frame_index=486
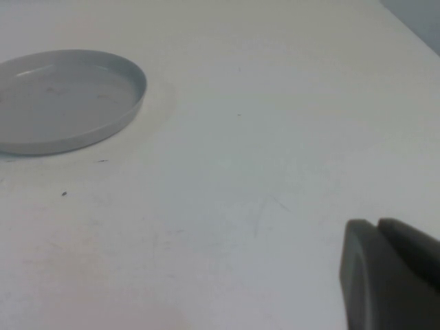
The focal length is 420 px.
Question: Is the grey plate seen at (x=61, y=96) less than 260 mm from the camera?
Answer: No.

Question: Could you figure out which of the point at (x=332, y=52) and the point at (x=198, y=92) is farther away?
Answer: point at (x=332, y=52)

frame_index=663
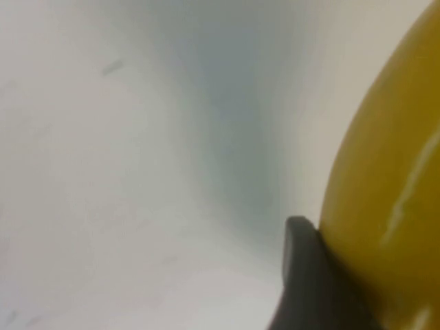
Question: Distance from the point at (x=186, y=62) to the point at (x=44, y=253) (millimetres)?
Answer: 119

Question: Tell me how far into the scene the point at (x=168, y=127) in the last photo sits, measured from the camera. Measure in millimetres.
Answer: 188

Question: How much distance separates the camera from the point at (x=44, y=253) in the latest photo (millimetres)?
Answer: 212

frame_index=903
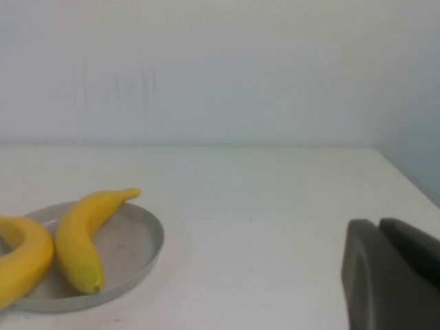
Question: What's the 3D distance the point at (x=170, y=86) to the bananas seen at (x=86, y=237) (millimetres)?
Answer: 348

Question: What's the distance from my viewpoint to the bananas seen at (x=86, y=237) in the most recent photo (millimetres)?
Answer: 396

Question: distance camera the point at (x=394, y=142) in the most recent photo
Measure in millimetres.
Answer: 744

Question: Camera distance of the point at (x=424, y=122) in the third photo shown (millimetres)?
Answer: 728

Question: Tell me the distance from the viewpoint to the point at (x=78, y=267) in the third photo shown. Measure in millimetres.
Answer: 363

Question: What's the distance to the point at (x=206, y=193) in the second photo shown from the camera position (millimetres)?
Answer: 196

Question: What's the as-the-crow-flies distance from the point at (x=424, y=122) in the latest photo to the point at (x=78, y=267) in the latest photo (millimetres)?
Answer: 625

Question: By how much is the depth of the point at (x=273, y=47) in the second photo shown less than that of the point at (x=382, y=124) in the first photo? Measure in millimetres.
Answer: 257

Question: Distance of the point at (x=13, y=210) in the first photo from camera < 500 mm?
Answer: Yes.

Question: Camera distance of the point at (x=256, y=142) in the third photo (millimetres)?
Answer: 731

